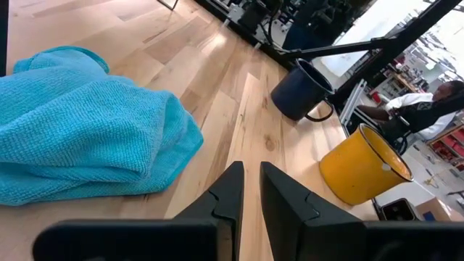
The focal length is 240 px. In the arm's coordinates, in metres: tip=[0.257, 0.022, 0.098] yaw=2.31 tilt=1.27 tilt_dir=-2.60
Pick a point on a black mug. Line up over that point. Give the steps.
Black mug: at (303, 89)
Where the gripper would land: (160, 260)
Gap right in the picture ~ 0.179 m
Gap up in the picture ~ 0.323 m
Picture right, in the arm's axes = (cos(yaw), sin(yaw)) = (cos(2.31), sin(2.31)) = (-0.674, 0.739)
Picture up, in the arm's axes = (-sin(yaw), cos(yaw)) = (-0.739, -0.674)
Move = gap right * picture right + gap up * picture up = 0.179 * (-0.674, 0.739) + 0.323 * (-0.739, -0.674) = (-0.359, -0.085) m
New position = tip + move = (0.257, 0.022) + (-0.359, -0.085) = (-0.102, -0.063) m
Length of the move = sqrt((-0.359)**2 + (-0.085)**2) = 0.369 m
Already lined up (within 0.02 m)? 0.369 >= 0.02, so no
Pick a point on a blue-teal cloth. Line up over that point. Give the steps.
Blue-teal cloth: at (102, 138)
Where the gripper would land: (160, 260)
Gap right in the picture ~ -0.072 m
Gap up in the picture ~ 0.048 m
Picture right, in the arm's axes = (cos(yaw), sin(yaw)) = (cos(2.31), sin(2.31)) = (-0.674, 0.739)
Picture up, in the arm's axes = (-sin(yaw), cos(yaw)) = (-0.739, -0.674)
Move = gap right * picture right + gap up * picture up = -0.072 * (-0.674, 0.739) + 0.048 * (-0.739, -0.674) = (0.013, -0.086) m
New position = tip + move = (0.257, 0.022) + (0.013, -0.086) = (0.270, -0.064) m
Length of the move = sqrt(0.013**2 + (-0.086)**2) = 0.087 m
Already lined up (within 0.02 m)? 0.087 >= 0.02, so no
